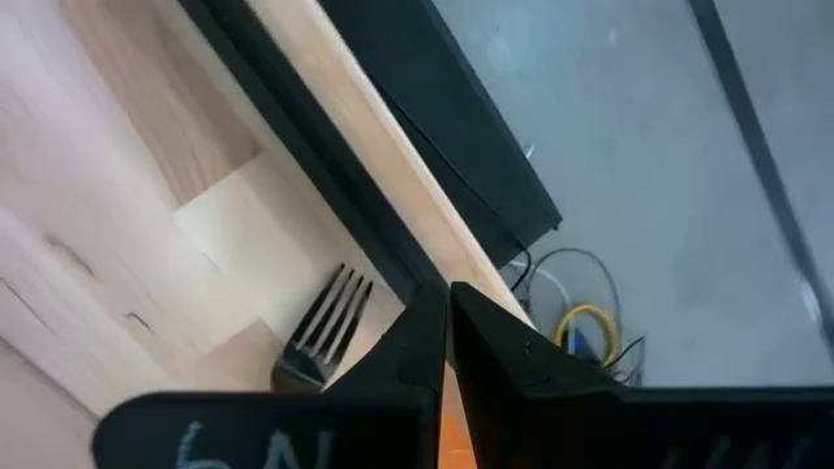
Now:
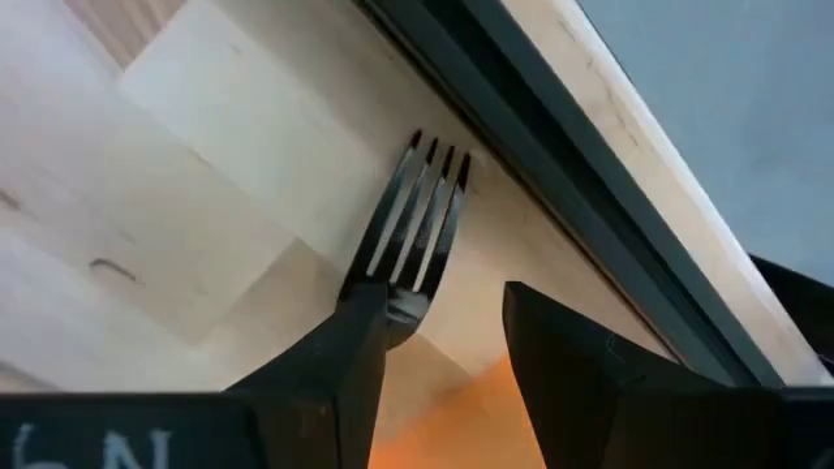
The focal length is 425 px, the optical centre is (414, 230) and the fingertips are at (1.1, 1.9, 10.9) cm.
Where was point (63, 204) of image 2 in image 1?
[120, 276]
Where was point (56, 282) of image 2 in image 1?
[100, 323]
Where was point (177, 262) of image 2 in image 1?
[180, 322]
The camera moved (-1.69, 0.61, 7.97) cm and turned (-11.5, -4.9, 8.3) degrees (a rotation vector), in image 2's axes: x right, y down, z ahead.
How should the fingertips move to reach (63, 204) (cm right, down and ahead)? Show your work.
Same point in image 1: (120, 276)
Lens distortion: small
Corrected for the turn = (120, 276) rotated by (11.5, 4.9, -8.3) degrees = (176, 227)
Parallax in x = 176 - 63 = 113 px
Pixels from centre = 176 - 414 = -238 px
Depth = (focal length × move right - pixels from centre × move ahead) / parallax = (425 × (-1.69) - (-238) × 7.97) / 113 = (-718.25 - (-1896.86)) / 113 = 1178.61 / 113 = 10.4 cm
Right of the camera = (x - centre x) × depth / focal length = (63 - 414) × 10.4 / 425 = -8.6 cm
Down from the camera = (y - centre y) × depth / focal length = (204 - 230) × 10.4 / 425 = -0.6 cm
From the fingertips = (right, down, depth) - fingertips = (-8.6, -0.6, 10.4) - (1.1, 1.9, 10.9) = (-9.7, -2.5, -0.5) cm
Between the fingers? no
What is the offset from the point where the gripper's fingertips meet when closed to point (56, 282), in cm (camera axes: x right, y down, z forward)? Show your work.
Same point in image 1: (100, 323)
Lens distortion: small
Corrected for the turn = (100, 323) rotated by (11.5, 4.9, -8.3) degrees = (171, 272)
Parallax in x = 171 - 56 = 115 px
Pixels from centre = 171 - 414 = -243 px
Depth = (focal length × move right - pixels from centre × move ahead) / parallax = (425 × (-1.69) - (-243) × 7.97) / 115 = (-718.25 - (-1936.71)) / 115 = 1218.46 / 115 = 10.6 cm
Right of the camera ≈ -9.1 cm
Down from the camera ≈ 1.3 cm
From the fingertips = (right, down, depth) - fingertips = (-9.1, 1.3, 10.6) - (1.1, 1.9, 10.9) = (-10.2, -0.6, -0.3) cm
Between the fingers? no
